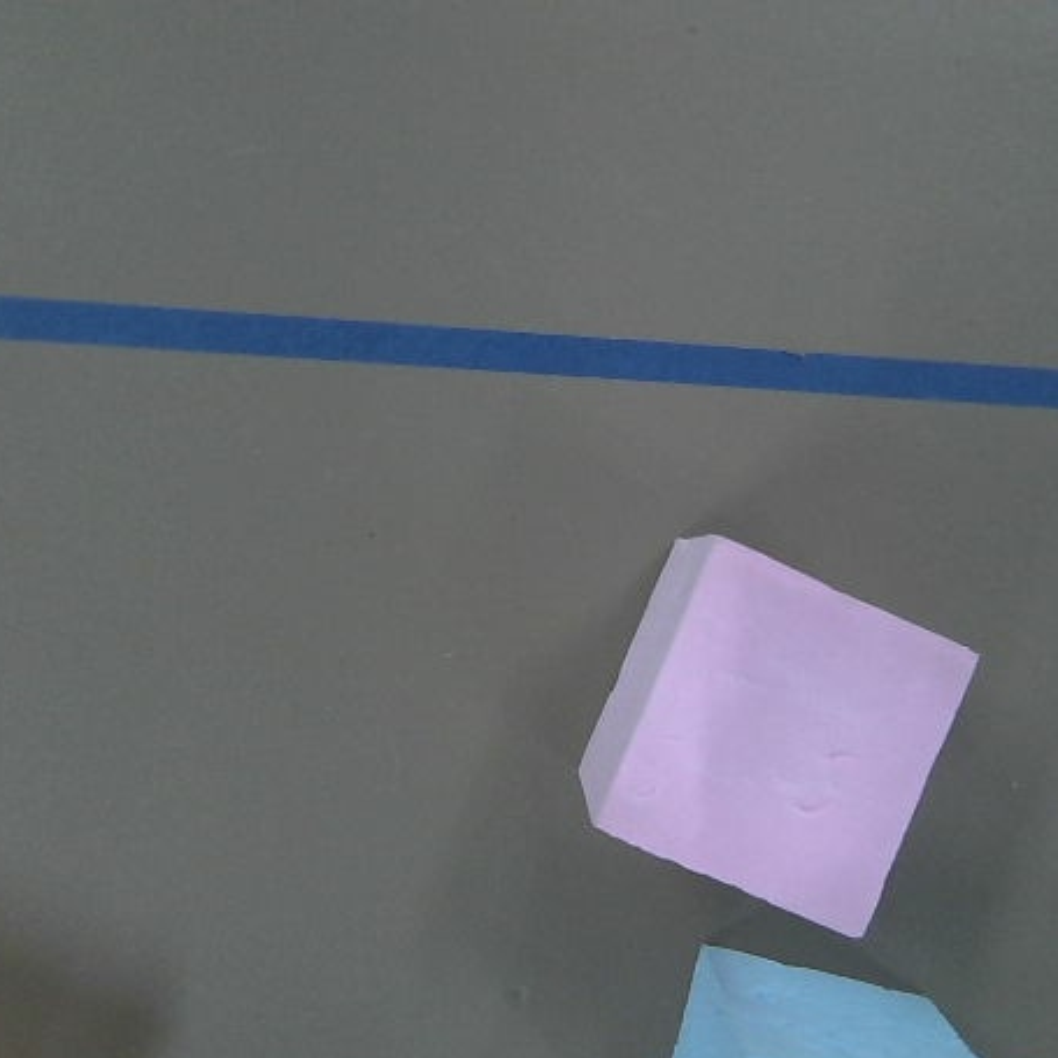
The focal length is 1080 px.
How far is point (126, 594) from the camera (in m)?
0.258
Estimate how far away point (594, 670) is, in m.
0.270
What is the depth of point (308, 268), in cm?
26.0
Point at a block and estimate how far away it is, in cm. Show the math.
Pixel: (780, 715)
Endpoints: (711, 875), (830, 590)
Span in pixels = sqrt((830 - 711)^2 + (875 - 590)^2) = 309 px
Actual span ≈ 6.2 cm
Depth = focal length * actual span / span in pixels = 1080 * 6.2 / 309 = 21.7 cm
